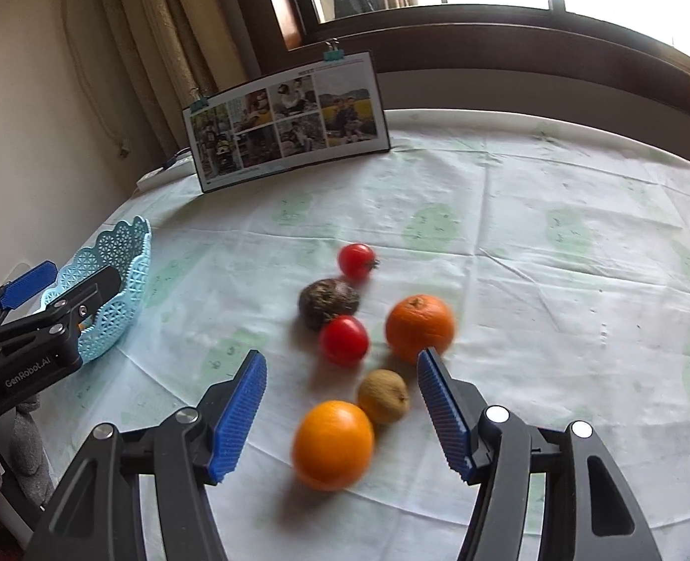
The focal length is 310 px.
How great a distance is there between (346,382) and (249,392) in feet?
0.27

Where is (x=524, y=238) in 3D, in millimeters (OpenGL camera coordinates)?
(144, 34, -215)

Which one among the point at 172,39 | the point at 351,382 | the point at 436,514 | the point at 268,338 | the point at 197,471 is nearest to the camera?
the point at 197,471

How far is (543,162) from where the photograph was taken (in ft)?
0.94

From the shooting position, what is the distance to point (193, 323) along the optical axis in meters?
0.23

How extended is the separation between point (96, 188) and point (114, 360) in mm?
803

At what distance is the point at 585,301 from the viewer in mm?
161

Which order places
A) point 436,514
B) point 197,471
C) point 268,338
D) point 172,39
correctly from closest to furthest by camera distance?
point 197,471 < point 436,514 < point 268,338 < point 172,39

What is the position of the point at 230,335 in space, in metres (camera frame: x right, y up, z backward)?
(-0.085, -0.041, -0.214)

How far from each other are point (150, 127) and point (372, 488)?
112.6cm

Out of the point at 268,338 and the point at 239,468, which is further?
the point at 268,338

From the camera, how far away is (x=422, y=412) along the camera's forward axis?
14.7 cm

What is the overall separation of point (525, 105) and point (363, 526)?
768 mm

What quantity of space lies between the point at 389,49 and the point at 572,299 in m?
0.70

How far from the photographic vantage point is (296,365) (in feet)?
0.61

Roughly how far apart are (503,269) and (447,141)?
0.790ft

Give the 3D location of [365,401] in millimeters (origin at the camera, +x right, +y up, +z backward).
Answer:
(10, -58, -139)

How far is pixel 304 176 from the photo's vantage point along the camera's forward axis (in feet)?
1.24

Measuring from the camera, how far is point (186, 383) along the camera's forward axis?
0.628ft

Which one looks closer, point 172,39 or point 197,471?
point 197,471

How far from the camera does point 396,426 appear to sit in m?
0.14

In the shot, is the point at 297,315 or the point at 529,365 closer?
the point at 529,365

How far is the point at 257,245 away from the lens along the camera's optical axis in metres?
0.29
